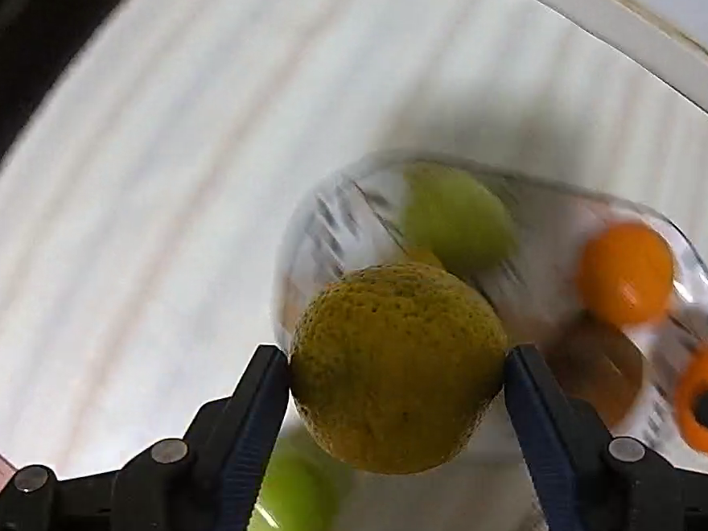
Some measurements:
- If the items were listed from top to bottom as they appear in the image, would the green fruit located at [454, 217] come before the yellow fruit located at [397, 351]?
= yes
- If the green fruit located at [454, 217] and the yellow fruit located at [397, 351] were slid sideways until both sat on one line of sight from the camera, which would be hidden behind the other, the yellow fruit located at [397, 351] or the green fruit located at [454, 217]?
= the green fruit
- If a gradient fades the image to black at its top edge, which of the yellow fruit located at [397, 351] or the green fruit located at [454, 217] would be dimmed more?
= the green fruit
